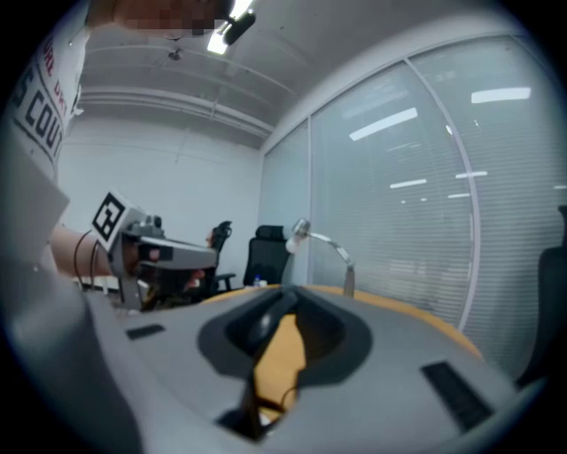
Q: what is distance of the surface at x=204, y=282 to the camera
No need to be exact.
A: 117 cm
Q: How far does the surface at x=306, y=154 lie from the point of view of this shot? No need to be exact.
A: 127 cm
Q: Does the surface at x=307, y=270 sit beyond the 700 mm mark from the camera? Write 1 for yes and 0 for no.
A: 1
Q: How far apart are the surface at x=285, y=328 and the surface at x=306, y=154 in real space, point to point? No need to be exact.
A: 140 cm
